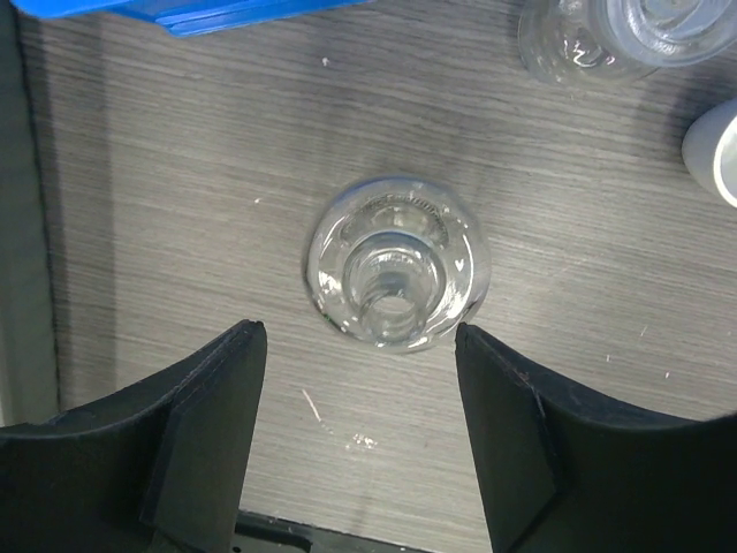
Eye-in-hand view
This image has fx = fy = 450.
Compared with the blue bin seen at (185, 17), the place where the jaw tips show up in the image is lower.
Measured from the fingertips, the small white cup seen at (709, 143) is 15.4 cm away.
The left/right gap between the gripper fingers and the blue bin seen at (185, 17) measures 6.8 cm to the left.
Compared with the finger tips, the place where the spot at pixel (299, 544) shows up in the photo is lower.
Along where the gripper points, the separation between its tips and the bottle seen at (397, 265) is 2.6 cm.
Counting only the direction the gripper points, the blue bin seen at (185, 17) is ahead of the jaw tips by 11.1 cm.
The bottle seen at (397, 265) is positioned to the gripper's right.
